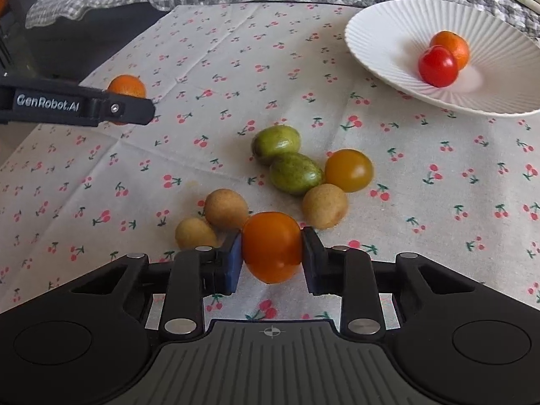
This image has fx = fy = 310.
[INFO] width of the green fruit at pixel (294, 173) in scene (centimeters): 3.4
[INFO] more distant: the plate or the green fruit at pixel (294, 173): plate
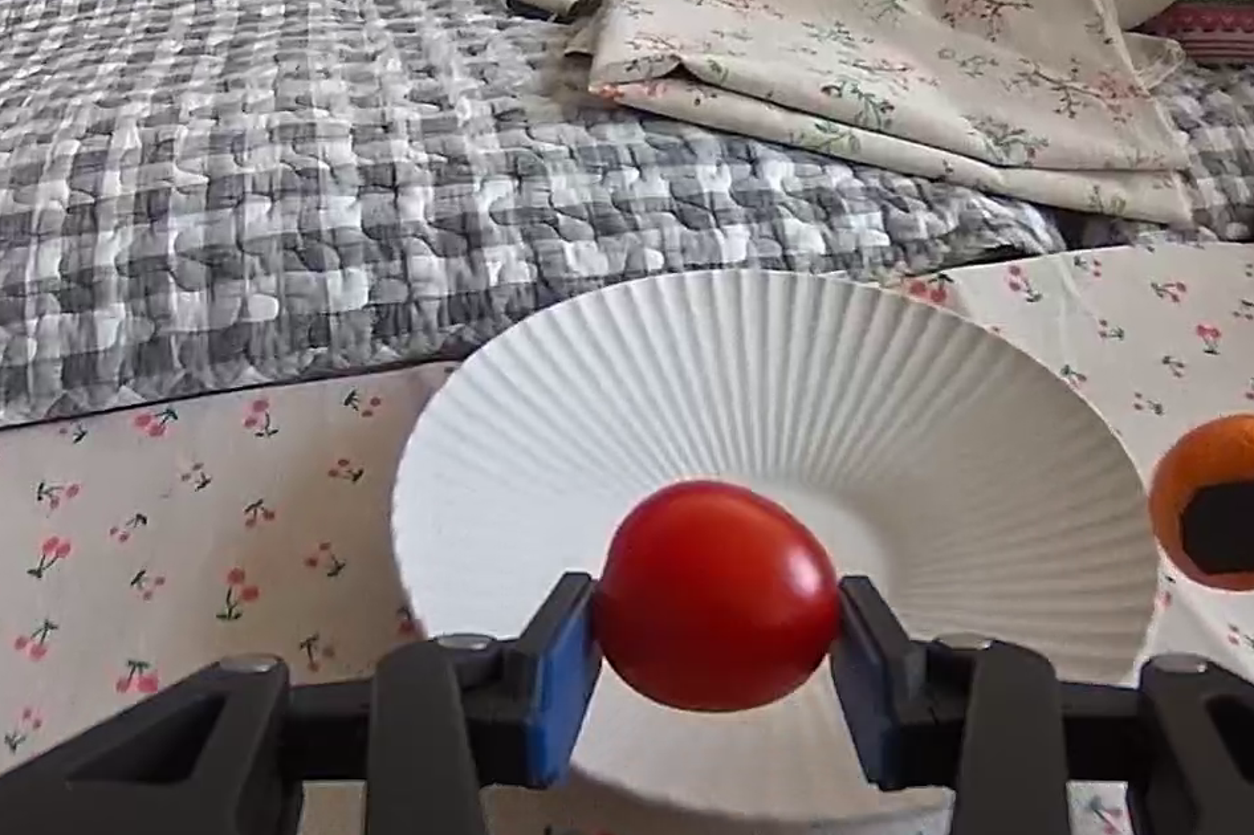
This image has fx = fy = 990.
[INFO] width of the red tomato at pixel (719, 607) in scene (centimeters): 3.4
[INFO] more distant: the orange tomato at pixel (1242, 445) or the red tomato at pixel (719, 607): orange tomato
